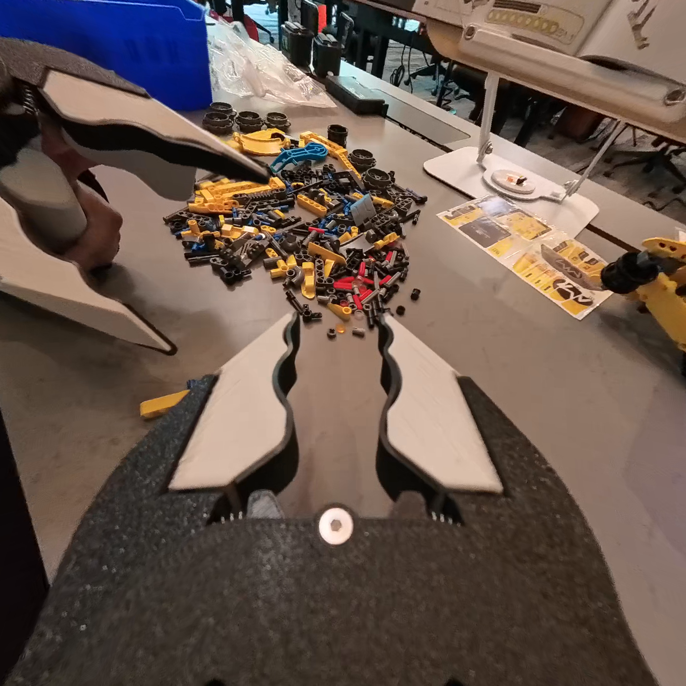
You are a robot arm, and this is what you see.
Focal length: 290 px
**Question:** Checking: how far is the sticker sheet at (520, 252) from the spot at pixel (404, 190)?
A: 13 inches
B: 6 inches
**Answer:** B

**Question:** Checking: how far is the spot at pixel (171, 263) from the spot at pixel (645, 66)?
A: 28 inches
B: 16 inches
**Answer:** B

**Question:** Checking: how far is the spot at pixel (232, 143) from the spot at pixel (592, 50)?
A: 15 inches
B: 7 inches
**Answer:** A

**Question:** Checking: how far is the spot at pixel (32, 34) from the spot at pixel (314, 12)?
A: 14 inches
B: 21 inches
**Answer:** B

